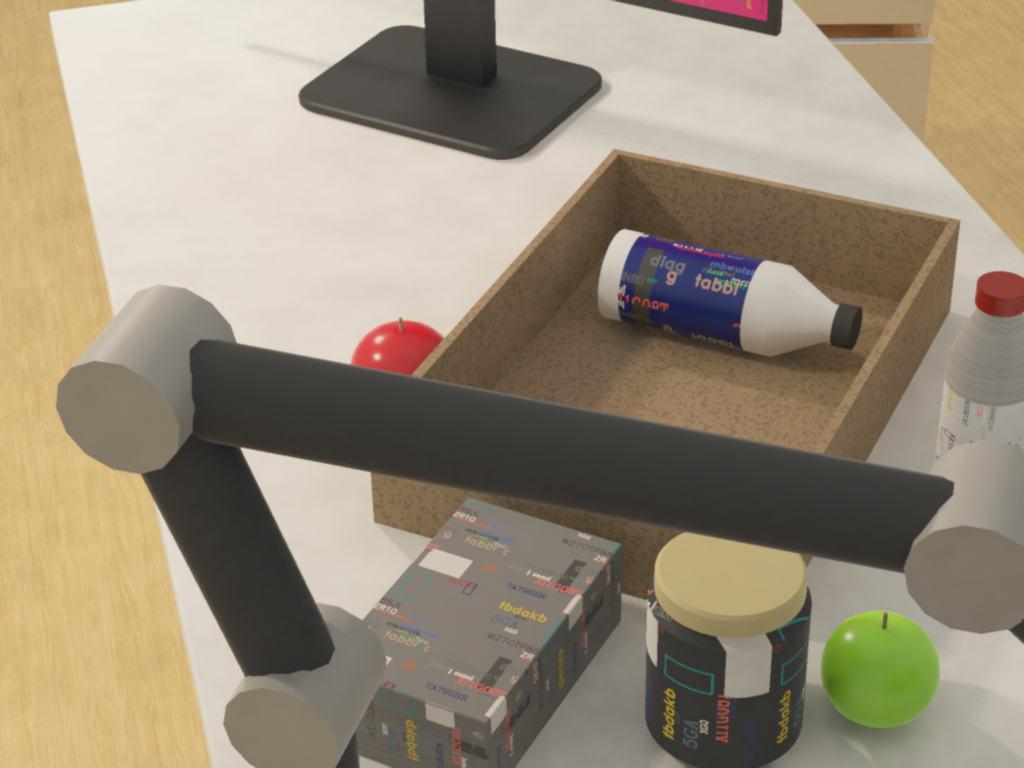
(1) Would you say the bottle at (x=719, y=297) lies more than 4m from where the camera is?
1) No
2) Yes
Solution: 1
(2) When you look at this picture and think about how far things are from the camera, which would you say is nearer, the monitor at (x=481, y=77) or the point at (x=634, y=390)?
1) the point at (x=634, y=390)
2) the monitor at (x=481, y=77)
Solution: 1
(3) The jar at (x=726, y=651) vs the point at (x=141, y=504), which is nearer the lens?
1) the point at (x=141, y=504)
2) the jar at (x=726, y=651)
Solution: 2
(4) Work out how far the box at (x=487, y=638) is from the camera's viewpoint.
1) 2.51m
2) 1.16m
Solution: 2
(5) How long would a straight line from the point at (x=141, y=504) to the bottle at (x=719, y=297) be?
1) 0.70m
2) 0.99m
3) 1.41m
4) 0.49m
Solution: 3
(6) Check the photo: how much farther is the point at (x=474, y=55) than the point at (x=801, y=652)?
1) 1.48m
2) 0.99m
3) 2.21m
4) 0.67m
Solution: 4
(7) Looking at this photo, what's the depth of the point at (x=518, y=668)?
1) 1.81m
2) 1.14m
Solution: 2
